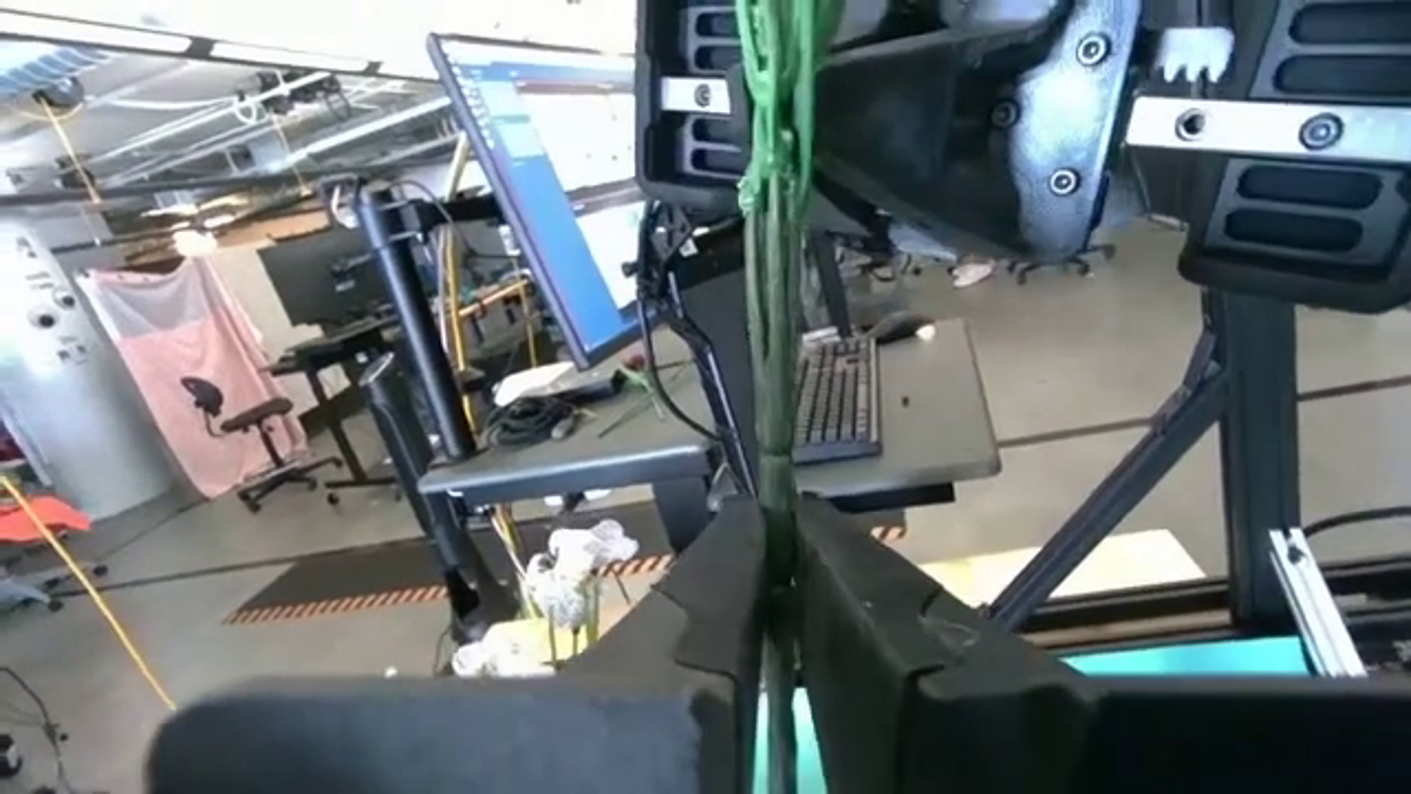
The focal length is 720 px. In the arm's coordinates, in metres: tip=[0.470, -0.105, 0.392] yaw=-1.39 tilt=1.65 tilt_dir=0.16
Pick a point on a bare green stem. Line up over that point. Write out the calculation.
Bare green stem: at (772, 420)
Going straight down, the gripper lands at: (777, 528)
Error right in the picture: about 0.002 m
Error up in the picture: about -0.005 m (as if seen from straight overhead; perspective puts the point's pixel above the landing spot)
Picture right, in the arm's axes = (cos(yaw), sin(yaw)) = (cos(-1.39), sin(-1.39)) = (0.180, -0.984)
Picture up, in the arm's axes = (-sin(yaw), cos(yaw)) = (0.984, 0.180)
Move = error right * picture right + error up * picture up = 0.002 * (0.180, -0.984) + (-0.005) * (0.984, 0.180) = (-0.005, -0.003) m
Goal = tip + move = (0.470, -0.105) + (-0.005, -0.003) = (0.465, -0.108) m
Distance to move = sqrt((-0.005)^2 + (-0.003)^2) = 0.006 m
Lined up before moving (within 0.02 m)? 0.006 < 0.02, so yes
